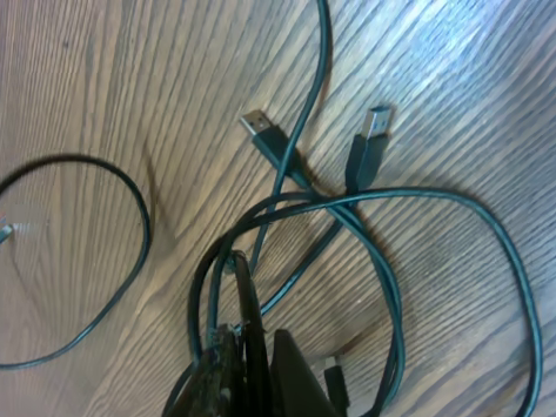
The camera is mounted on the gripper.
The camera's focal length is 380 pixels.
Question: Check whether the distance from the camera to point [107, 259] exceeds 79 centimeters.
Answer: No

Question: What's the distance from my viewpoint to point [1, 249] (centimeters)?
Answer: 41.0 centimeters

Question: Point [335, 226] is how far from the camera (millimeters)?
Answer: 203 millimeters

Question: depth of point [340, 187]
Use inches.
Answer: 7.8 inches

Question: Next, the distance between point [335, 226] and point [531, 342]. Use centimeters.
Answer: 10.4 centimeters

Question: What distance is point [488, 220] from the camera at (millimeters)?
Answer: 168 millimeters

